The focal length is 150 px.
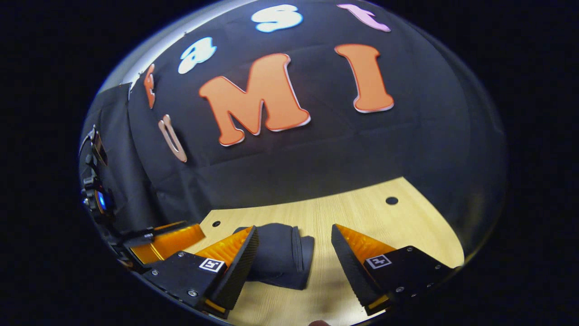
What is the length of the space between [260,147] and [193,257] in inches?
19.93

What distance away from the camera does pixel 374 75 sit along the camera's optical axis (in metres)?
0.349

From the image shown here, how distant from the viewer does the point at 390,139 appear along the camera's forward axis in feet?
1.573

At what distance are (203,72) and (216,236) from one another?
85.6 cm

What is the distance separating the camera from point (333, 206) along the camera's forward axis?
58.6 cm

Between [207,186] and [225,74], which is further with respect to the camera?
[207,186]

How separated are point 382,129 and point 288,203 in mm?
570

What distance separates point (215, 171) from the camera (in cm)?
62.1

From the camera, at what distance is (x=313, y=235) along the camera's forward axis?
0.459 metres

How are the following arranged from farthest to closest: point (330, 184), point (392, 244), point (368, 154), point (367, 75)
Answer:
point (330, 184) → point (368, 154) → point (367, 75) → point (392, 244)

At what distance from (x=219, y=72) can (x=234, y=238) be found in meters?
0.589

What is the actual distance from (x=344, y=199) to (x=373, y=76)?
58.7 centimetres

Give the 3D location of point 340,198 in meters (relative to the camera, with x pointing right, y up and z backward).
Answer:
(0.227, -0.165, -0.613)

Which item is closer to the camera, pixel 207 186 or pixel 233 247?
pixel 233 247

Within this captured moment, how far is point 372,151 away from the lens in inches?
20.33

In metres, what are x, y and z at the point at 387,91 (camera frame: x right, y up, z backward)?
(0.357, 0.313, -0.373)

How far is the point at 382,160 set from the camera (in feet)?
1.763

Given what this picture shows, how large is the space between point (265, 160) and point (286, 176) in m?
0.117

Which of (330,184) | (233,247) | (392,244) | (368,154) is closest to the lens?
(233,247)

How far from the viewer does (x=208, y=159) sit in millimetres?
587

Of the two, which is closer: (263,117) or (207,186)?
(263,117)

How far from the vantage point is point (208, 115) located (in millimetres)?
476

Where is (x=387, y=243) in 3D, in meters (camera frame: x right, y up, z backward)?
(0.294, -0.263, -0.304)
